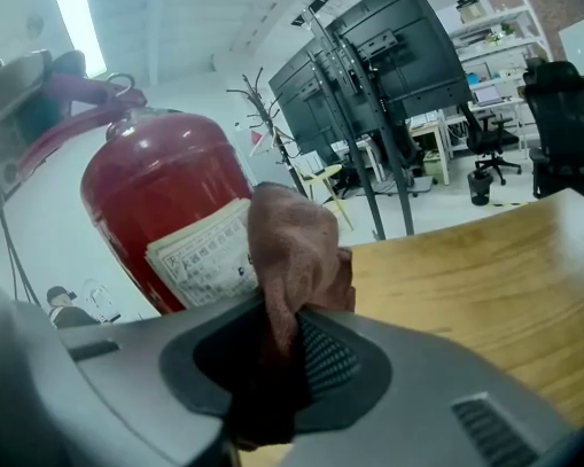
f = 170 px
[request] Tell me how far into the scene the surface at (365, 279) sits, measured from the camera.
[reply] About 0.41 m.
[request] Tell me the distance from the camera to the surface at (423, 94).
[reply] About 0.54 m.
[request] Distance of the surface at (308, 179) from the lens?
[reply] About 1.82 m.
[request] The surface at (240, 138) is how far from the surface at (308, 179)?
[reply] About 0.84 m.
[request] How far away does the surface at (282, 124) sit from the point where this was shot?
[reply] About 2.22 m.
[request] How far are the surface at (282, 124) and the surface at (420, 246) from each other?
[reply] About 2.49 m.
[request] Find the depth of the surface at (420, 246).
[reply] About 0.40 m.
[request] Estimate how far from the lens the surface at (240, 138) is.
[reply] About 1.51 m.
